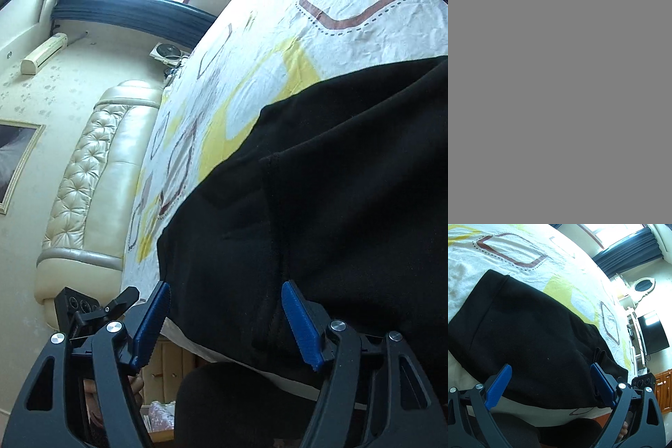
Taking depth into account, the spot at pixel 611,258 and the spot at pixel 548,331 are 317.1 cm apart.
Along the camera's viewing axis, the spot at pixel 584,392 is 17.8 cm out.
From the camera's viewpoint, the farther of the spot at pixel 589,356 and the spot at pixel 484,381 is the spot at pixel 589,356.
